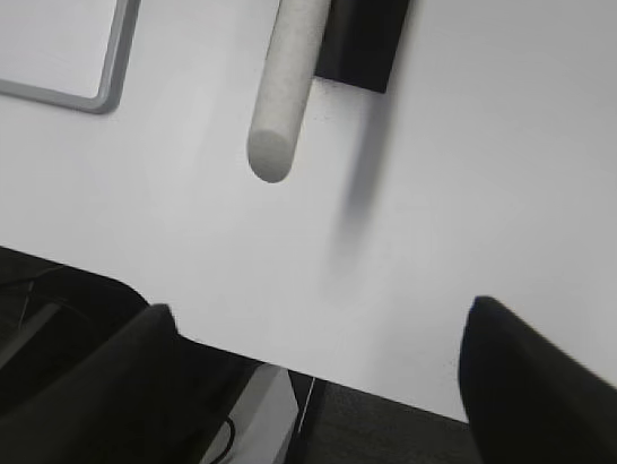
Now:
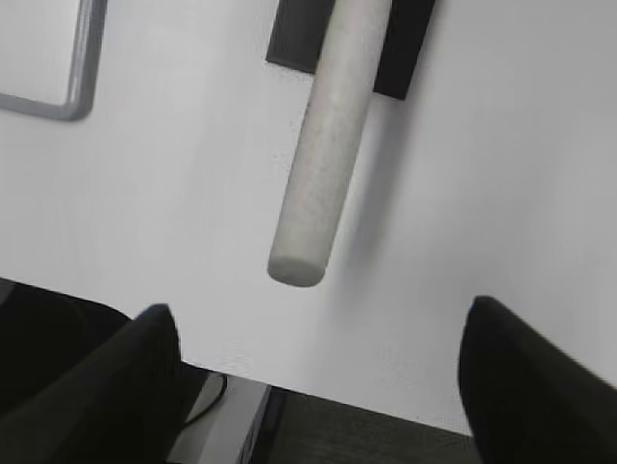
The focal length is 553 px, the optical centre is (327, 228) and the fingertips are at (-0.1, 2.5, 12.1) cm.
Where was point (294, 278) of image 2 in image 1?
[268, 166]
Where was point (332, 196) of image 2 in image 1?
[296, 77]
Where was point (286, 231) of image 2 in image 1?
[260, 109]
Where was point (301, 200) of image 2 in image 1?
[271, 81]
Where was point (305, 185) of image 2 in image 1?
[275, 68]
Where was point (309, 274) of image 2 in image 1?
[279, 154]
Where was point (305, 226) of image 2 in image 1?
[275, 103]
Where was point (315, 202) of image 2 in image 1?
[283, 82]
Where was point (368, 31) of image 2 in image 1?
out of view
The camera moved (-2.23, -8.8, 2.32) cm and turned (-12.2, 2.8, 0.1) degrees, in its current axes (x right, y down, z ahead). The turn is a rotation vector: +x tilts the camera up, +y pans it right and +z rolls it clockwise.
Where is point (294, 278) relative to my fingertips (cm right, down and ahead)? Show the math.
Match in image 1: (268, 166)
Lens distortion: small
Without the rotation = (268, 166) rotated by (12.2, -2.8, -0.1) degrees = (237, 41)
Shift in y = 41 − 278 = -237 px
Pixels from centre = 41 − 228 = -187 px
Depth = (focal length × move down − pixels from centre × move ahead) ÷ shift = (553 × (-8.8) − (-187) × 2.32) ÷ (-237) = (-4866.4 − (-433.84)) ÷ (-237) = -4432.56 ÷ (-237) = 18.7 cm
Right of the camera = (x − centre x) × depth ÷ focal length = (294 − 327) × 18.7 ÷ 553 = -1.1 cm
Down from the camera = (y − centre y) × depth ÷ focal length = (278 − 228) × 18.7 ÷ 553 = 1.7 cm
From the fingertips = (right, down, depth) − fingertips = (-1.1, 1.7, 18.7) − (-0.1, 2.5, 12.1) = (-1.0, -0.8, 6.6) cm
Between the fingers? no
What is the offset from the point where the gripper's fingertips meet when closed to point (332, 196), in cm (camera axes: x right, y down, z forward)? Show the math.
Match in image 1: (296, 77)
Lens distortion: small
Without the rotation = (296, 77) rotated by (12.2, -2.8, -0.1) degrees = (264, -60)
Shift in y = -60 − 196 = -256 px
Pixels from centre = -60 − 228 = -288 px
Depth = (focal length × move down − pixels from centre × move ahead) ÷ shift = (553 × (-8.8) − (-288) × 2.32) ÷ (-256) = (-4866.4 − (-668.16)) ÷ (-256) = -4198.24 ÷ (-256) = 16.4 cm
Right of the camera = (x − centre x) × depth ÷ focal length = (332 − 327) × 16.4 ÷ 553 = 0.1 cm
Down from the camera = (y − centre y) × depth ÷ focal length = (196 − 228) × 16.4 ÷ 553 = -0.9 cm
From the fingertips = (right, down, depth) − fingertips = (0.1, -0.9, 16.4) − (-0.1, 2.5, 12.1) = (0.2, -3.4, 4.3) cm
Between the fingers? no
